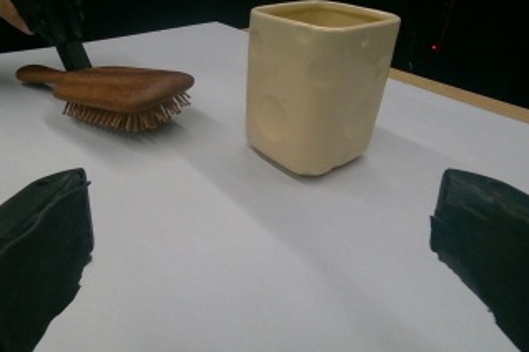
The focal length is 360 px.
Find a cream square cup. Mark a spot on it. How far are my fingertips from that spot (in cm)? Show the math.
Where the fingertips would meet: pixel (259, 178), depth ≈ 11.2 cm
Cream square cup: pixel (320, 42), depth ≈ 20.9 cm
Ahead = object depth − fingertip depth = 20.9 − 11.2 = 9.7 cm
Right of the fingertips ≈ 4.3 cm
Down from the fingertips ≈ -7.3 cm
Straight-line distance = √(ahead² + right² + down²) = √(9.7² + 4.3² + (-7.3)²) = 12.9 cm
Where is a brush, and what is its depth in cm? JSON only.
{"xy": [127, 98], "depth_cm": 28.7}
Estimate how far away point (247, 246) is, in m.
0.212
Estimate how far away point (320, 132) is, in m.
0.242
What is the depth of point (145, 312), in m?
0.175
